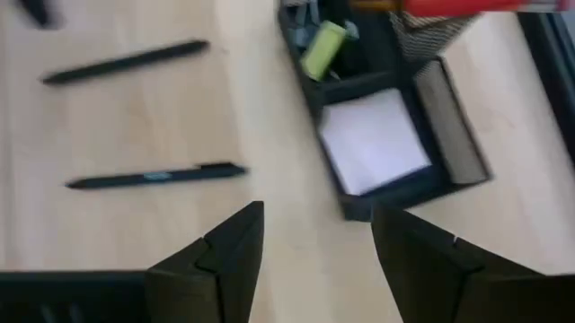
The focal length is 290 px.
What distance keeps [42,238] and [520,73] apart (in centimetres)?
45.3

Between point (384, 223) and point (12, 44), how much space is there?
0.34 m

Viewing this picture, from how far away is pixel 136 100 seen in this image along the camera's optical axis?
0.831 ft

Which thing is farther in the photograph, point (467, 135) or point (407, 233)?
point (467, 135)

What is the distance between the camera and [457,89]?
277 millimetres

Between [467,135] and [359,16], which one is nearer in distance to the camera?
[467,135]

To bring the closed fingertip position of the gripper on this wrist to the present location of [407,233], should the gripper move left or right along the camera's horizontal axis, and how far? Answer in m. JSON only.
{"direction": "right", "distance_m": 0.022}

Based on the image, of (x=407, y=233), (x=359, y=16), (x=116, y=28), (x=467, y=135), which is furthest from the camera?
(x=116, y=28)

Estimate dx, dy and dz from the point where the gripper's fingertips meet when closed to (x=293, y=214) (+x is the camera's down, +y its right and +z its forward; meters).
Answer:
(0.025, -0.007, 0.137)

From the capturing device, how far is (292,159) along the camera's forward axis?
25.4 cm

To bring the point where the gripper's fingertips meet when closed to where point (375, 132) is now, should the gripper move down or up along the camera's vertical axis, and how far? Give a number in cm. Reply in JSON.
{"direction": "up", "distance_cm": 4.5}

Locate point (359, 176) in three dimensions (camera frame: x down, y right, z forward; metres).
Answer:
(0.011, 0.059, 0.242)

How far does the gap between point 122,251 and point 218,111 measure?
0.457 feet

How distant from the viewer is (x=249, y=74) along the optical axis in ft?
0.87

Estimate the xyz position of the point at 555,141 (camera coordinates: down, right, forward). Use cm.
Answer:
(-2.1, 25.4, 27.4)

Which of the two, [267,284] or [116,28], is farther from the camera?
[116,28]

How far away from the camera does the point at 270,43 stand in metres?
0.27

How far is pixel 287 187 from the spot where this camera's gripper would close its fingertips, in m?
0.14

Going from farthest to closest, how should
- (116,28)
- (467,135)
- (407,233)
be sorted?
(116,28)
(467,135)
(407,233)

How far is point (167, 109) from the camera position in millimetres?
254

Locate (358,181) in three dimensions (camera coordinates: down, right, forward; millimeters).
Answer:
(15, 58, 241)

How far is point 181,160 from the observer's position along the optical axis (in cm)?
24.7

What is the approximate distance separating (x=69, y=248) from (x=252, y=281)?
220mm

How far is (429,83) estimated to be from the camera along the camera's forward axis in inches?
9.62

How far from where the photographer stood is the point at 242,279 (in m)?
0.07

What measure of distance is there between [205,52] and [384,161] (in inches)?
7.35
